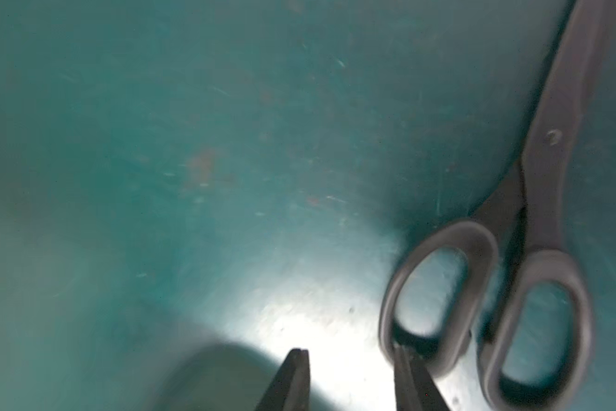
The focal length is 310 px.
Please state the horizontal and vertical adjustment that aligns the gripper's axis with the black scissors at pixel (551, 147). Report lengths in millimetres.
Right: 73 millimeters, up: 52 millimeters.
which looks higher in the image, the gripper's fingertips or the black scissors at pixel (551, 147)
The black scissors at pixel (551, 147).
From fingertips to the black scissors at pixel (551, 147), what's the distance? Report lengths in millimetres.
101 millimeters.
